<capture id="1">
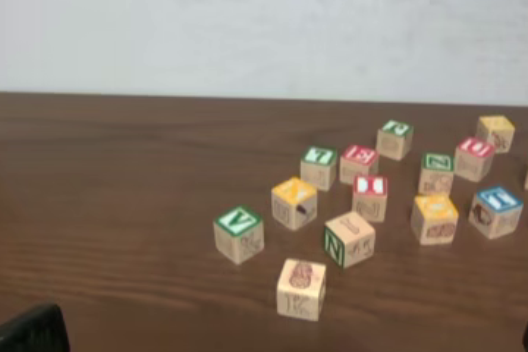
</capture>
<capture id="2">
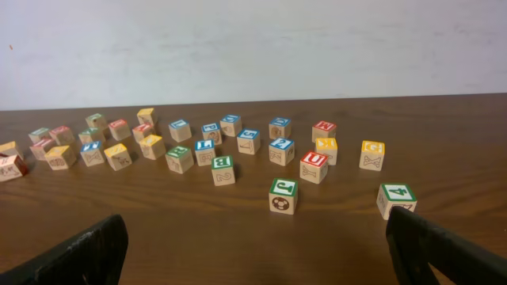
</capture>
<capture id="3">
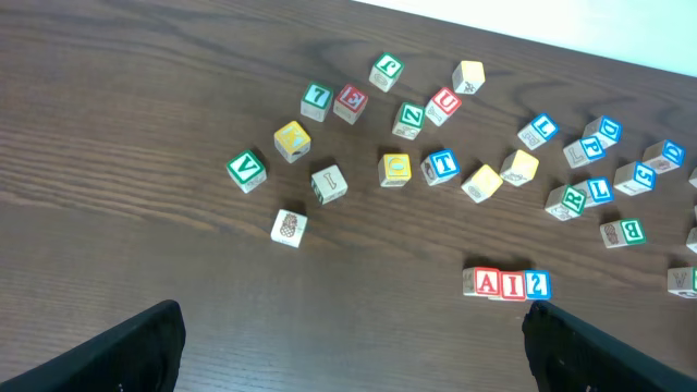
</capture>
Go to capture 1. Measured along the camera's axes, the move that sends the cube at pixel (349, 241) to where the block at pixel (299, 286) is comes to 1.5 in left, 1.0 in down and 1.5 in back.
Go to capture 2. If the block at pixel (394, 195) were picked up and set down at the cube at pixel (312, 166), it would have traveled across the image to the left.
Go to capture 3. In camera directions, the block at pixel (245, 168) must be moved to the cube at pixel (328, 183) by 3.4 in right, 0.6 in down and 0.4 in forward.
